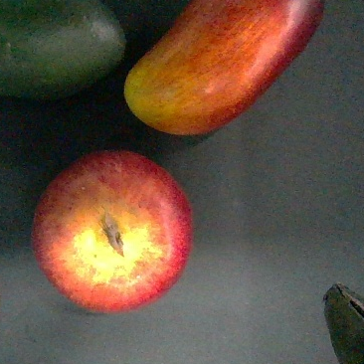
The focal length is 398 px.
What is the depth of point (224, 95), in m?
0.198
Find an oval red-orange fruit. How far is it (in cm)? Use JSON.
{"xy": [224, 47], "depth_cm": 19.5}
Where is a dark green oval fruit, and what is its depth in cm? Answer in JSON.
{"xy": [29, 41], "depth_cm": 19.0}
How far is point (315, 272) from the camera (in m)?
0.242
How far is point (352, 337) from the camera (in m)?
0.088
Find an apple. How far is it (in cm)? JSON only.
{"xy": [112, 232], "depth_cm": 16.4}
